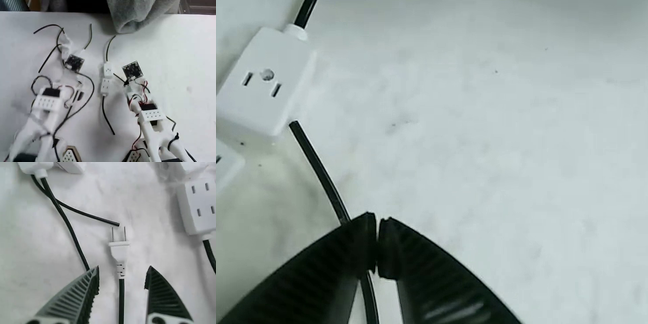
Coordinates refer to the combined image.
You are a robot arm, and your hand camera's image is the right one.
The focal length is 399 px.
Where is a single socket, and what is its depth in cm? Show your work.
Location: (263, 85)
Edges: (237, 59), (299, 97)
Size in the image = √((299 − 237)² + (97 − 59)²) = 73 px
True size ≈ 3.1 cm
Depth = focal length × true size ÷ size in the image = 399 × 3.1 ÷ 73 = 16.9 cm
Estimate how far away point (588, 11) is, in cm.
26.0
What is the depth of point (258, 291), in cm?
9.8
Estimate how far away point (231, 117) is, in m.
0.164
